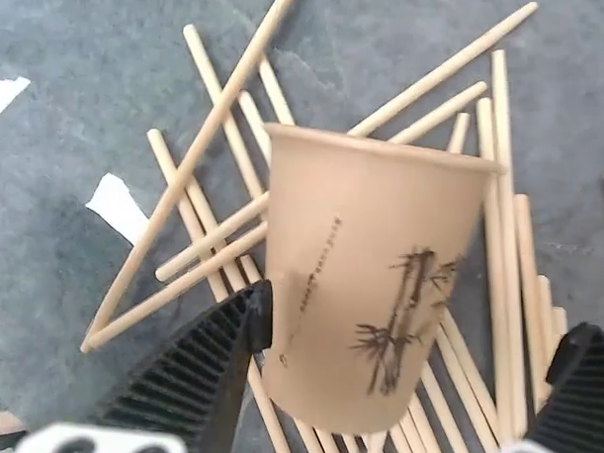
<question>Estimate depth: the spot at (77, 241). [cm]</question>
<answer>~20.4cm</answer>
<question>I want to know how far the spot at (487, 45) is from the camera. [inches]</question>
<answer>~7.4in</answer>
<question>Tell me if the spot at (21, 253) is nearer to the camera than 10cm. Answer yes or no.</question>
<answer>no</answer>
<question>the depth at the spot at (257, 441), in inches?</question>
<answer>~8.0in</answer>
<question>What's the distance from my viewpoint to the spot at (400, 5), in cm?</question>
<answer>~19.2cm</answer>
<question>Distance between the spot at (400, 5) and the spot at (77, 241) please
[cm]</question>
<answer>~17.7cm</answer>
